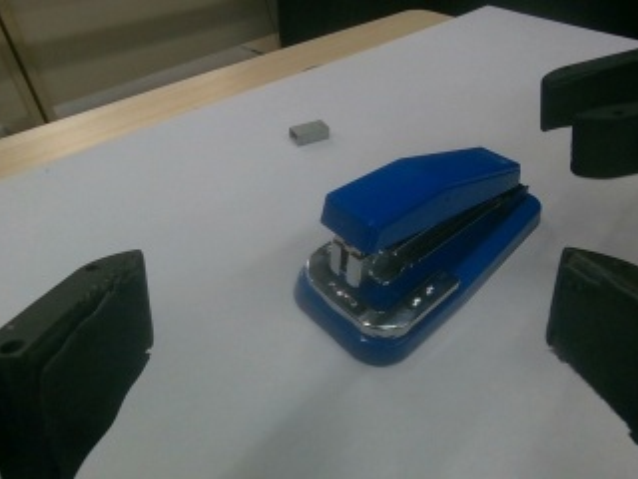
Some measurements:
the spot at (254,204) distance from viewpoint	24 centimetres
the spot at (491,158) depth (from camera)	20 centimetres
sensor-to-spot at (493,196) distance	20 centimetres
